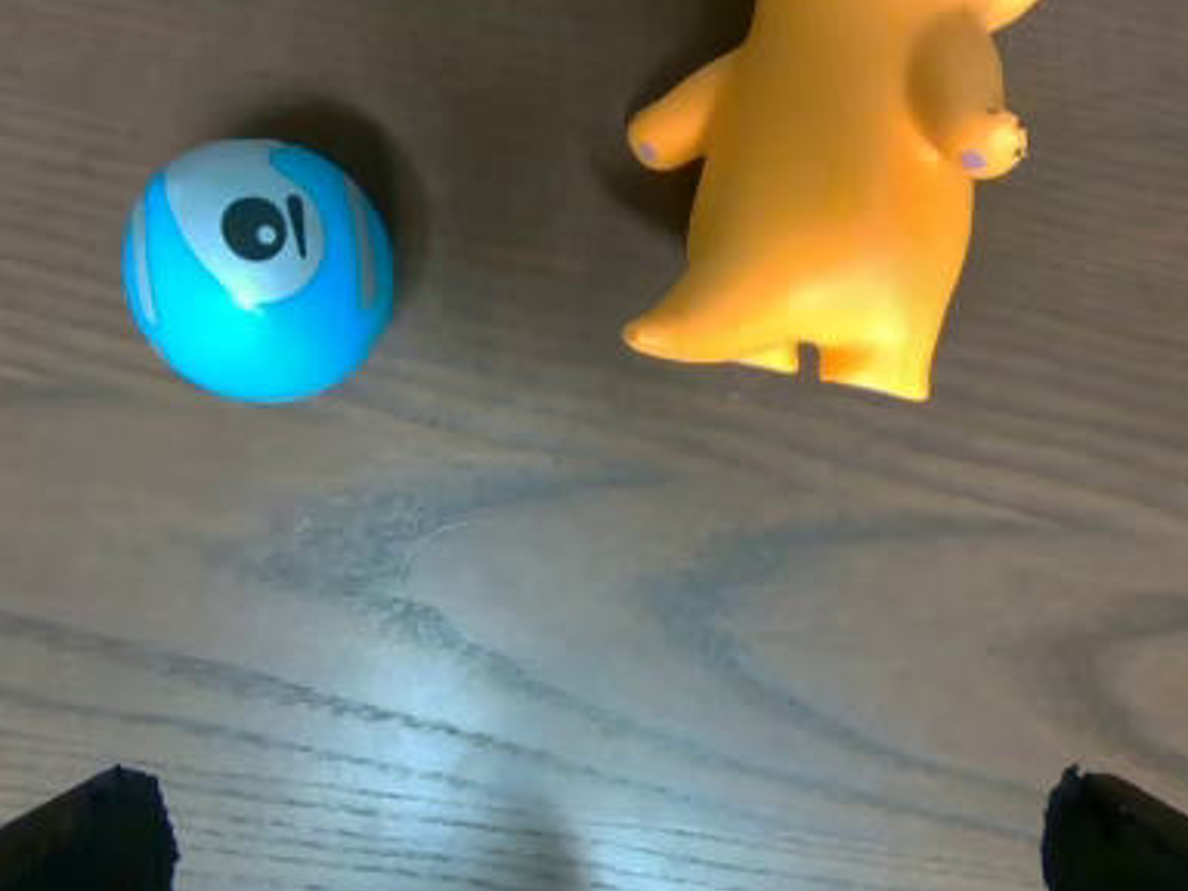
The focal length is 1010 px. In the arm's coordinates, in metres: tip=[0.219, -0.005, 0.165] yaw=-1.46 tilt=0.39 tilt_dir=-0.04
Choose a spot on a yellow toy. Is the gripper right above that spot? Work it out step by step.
Yellow toy: pixel (849, 125)
Going straight down, the gripper lands at: (553, 548)
Error right in the picture ≈ 0.058 m
Error up in the picture ≈ 0.097 m
Picture right, in the arm's axes = (cos(yaw), sin(yaw)) = (cos(-1.46), sin(-1.46)) = (0.111, -0.994)
Picture up, in the arm's axes = (-sin(yaw), cos(yaw)) = (0.994, 0.111)
Move = error right × picture right + error up × picture up = 0.058 × (0.111, -0.994) + 0.097 × (0.994, 0.111) = (0.103, -0.047) m
Goal = tip + move = (0.219, -0.005) + (0.103, -0.047) = (0.322, -0.052) m
Length of the move = √(0.103² + (-0.047)²) = 0.113 m
Lined up (within 0.02 m)? 0.113 ≥ 0.02, so no
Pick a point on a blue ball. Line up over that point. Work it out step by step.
Blue ball: pixel (258, 242)
Going straight down, the gripper lands at: (553, 548)
Error right in the picture ≈ -0.062 m
Error up in the picture ≈ 0.071 m
Picture right, in the arm's axes = (cos(yaw), sin(yaw)) = (cos(-1.46), sin(-1.46)) = (0.111, -0.994)
Picture up, in the arm's axes = (-sin(yaw), cos(yaw)) = (0.994, 0.111)
Move = error right × picture right + error up × picture up = -0.062 × (0.111, -0.994) + 0.071 × (0.994, 0.111) = (0.064, 0.070) m
Goal = tip + move = (0.219, -0.005) + (0.064, 0.070) = (0.283, 0.065) m
Length of the move = √(0.064² + 0.070²) = 0.095 m
Lined up to begin with (within 0.02 m)? 0.095 ≥ 0.02, so no
